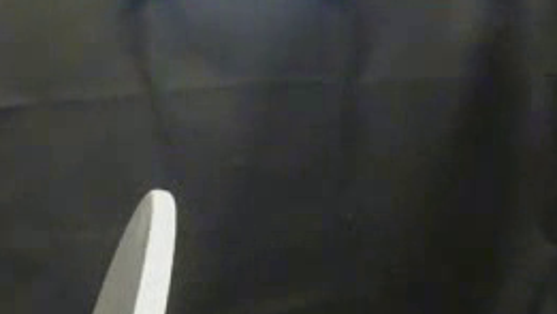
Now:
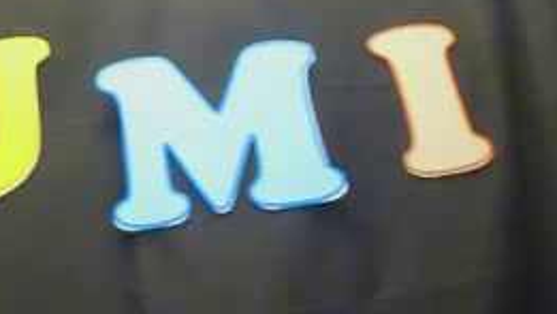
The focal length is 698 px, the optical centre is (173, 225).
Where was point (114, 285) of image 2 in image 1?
[117, 37]
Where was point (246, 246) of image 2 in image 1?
[251, 11]
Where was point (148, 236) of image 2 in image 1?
out of view
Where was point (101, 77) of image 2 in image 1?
out of view
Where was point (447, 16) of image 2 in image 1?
out of view
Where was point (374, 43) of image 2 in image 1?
out of view
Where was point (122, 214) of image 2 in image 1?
out of view
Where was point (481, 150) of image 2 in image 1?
out of view
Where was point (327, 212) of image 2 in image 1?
out of view
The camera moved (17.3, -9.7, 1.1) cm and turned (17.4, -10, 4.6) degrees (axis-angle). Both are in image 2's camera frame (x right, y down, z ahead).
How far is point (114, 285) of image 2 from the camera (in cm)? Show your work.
In image 1: (117, 37)
Lens distortion: too large to triangulate
Depth by eye ≈ 103.8 cm
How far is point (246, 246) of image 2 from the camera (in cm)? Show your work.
In image 1: (251, 11)
Lens distortion: too large to triangulate
Depth by eye ≈ 106.0 cm
